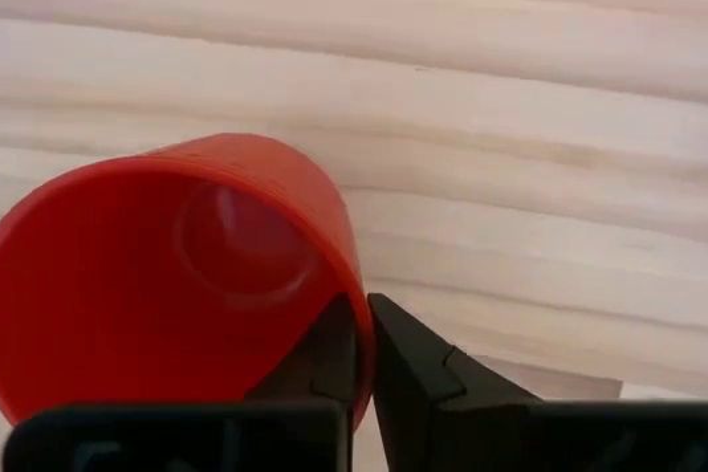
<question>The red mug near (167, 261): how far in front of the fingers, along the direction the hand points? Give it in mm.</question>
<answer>approx. 50mm</answer>
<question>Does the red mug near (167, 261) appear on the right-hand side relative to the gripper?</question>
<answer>no</answer>
